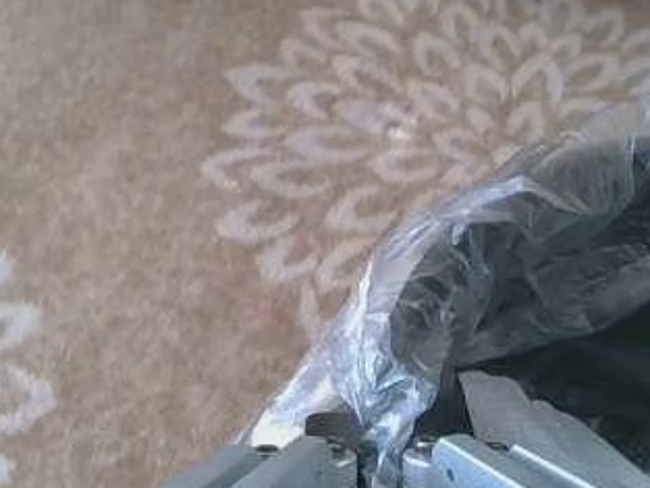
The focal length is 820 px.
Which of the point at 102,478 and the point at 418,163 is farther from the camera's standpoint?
the point at 418,163

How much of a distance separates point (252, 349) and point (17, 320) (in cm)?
14.4

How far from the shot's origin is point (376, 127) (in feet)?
2.039

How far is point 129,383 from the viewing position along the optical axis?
0.480m

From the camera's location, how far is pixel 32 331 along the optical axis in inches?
19.41

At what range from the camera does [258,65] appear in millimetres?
650

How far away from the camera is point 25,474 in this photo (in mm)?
442

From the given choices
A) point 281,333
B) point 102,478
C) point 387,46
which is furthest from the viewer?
point 387,46

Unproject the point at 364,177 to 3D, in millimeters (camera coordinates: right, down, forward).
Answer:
(29, -48, 590)

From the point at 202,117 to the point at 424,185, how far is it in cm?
17.3

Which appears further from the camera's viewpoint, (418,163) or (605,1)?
(605,1)

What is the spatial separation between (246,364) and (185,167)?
163 millimetres

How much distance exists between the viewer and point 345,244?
554 mm

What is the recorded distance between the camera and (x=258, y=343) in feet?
1.649

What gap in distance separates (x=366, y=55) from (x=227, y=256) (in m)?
0.230

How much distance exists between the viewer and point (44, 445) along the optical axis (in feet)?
1.486

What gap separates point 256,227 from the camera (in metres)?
0.556

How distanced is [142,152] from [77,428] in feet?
0.692

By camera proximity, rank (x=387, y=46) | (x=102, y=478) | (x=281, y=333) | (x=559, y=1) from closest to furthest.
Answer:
(x=102, y=478) < (x=281, y=333) < (x=387, y=46) < (x=559, y=1)

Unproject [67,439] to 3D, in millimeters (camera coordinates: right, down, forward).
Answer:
(-143, 109, 456)

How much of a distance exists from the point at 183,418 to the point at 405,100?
0.309 m

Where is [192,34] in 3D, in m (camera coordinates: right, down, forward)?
(-0.108, -0.171, 0.665)
